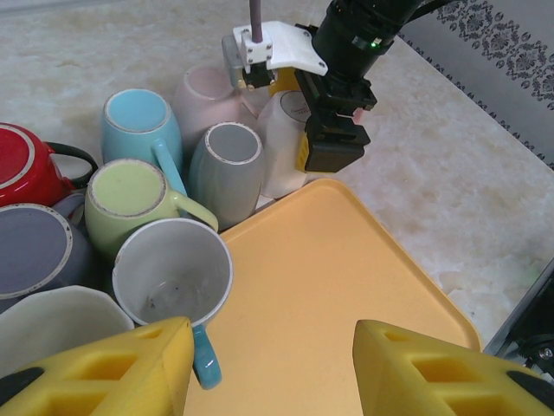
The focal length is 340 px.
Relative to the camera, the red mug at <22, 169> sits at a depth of 27.0 cm.
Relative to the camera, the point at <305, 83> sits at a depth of 29.8 cm.
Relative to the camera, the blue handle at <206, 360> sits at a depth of 23.0 cm.
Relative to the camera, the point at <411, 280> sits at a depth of 39.7 cm.
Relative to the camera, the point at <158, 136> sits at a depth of 30.2 cm.
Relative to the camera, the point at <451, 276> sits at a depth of 41.9 cm.
